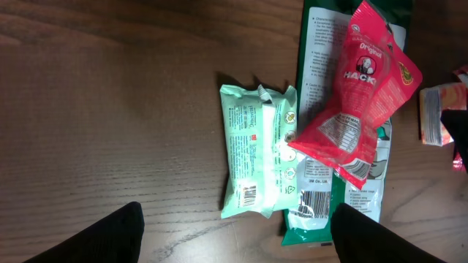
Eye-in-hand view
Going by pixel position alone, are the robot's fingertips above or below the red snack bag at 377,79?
below
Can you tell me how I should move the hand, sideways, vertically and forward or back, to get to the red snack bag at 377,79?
right 5.1 inches, up 0.8 inches, forward 5.6 inches
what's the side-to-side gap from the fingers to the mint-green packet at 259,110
right 0.9 inches
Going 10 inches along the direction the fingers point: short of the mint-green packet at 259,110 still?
no
